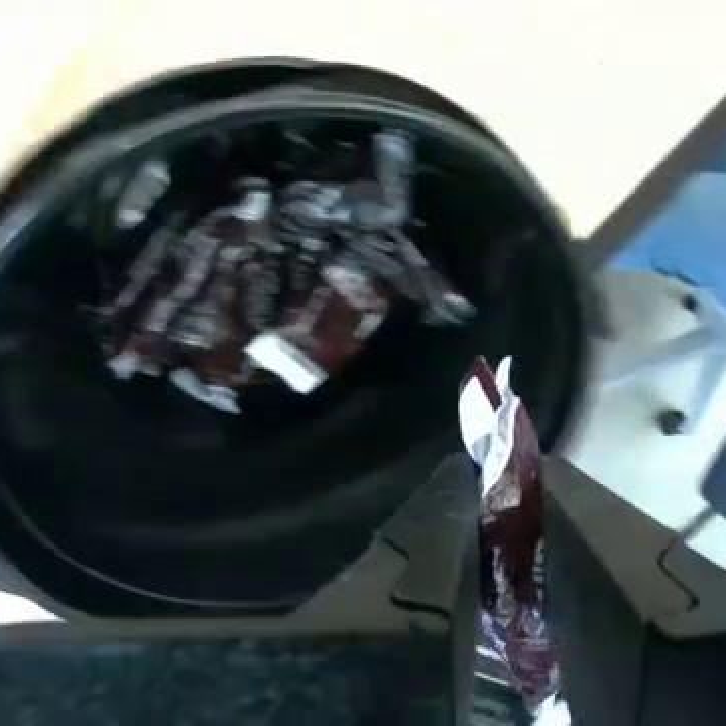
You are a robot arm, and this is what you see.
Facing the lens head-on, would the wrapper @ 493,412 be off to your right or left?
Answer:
left
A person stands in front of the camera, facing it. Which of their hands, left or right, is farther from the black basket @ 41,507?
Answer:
left
